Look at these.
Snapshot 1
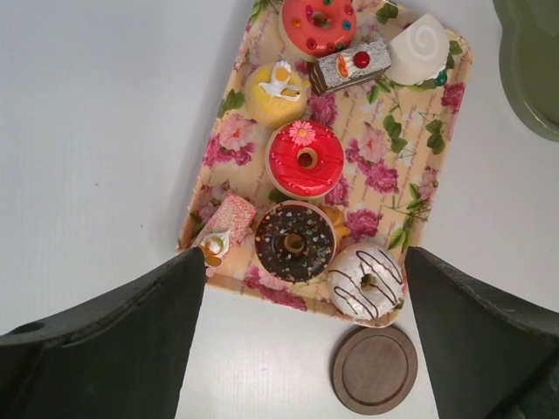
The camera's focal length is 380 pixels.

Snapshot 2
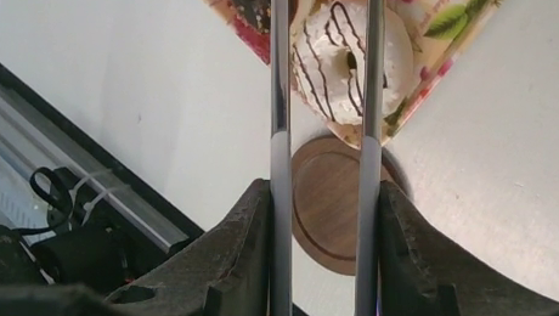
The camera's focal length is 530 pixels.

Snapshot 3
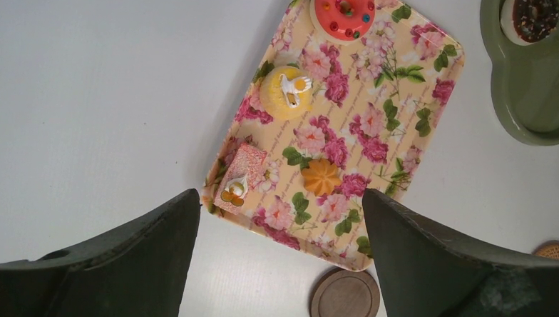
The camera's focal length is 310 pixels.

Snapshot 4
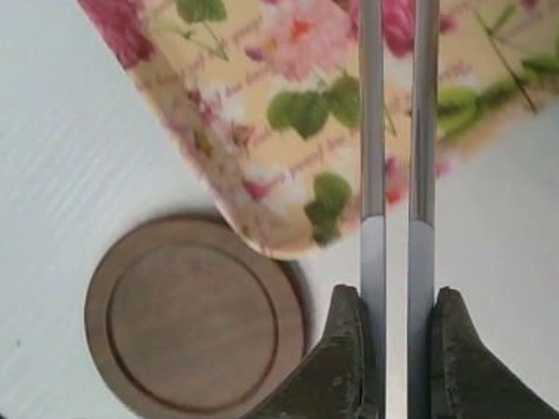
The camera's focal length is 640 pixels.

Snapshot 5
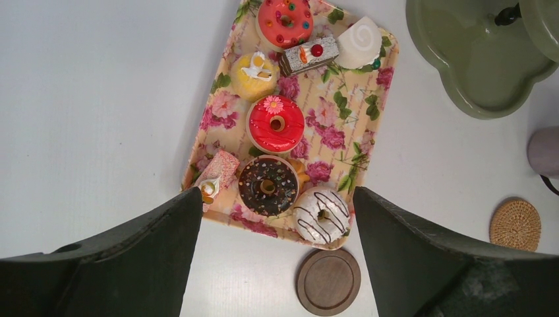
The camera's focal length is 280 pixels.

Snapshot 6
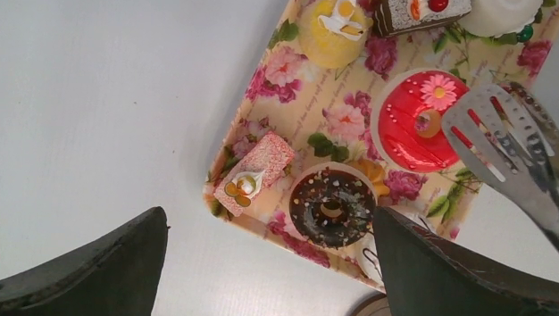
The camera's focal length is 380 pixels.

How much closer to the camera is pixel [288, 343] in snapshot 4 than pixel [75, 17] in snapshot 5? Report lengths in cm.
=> 5.1
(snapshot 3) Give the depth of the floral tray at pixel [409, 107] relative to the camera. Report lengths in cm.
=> 36.0
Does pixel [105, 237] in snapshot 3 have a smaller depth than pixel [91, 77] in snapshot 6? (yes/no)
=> yes
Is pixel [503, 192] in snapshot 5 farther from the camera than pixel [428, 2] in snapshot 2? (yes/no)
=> yes
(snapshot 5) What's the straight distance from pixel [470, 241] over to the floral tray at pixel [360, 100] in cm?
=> 31.8
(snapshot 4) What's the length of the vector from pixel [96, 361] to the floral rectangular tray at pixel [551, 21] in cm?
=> 21.7
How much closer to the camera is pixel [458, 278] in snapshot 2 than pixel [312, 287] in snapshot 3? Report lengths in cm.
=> 27.6
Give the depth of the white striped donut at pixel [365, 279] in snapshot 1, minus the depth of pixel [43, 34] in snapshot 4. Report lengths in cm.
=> 7.1
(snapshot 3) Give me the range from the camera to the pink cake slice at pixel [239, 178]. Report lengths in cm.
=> 28.8
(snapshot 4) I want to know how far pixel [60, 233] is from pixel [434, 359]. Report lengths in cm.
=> 20.8
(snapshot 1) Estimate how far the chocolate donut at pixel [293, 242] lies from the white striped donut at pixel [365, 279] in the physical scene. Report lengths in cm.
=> 7.7
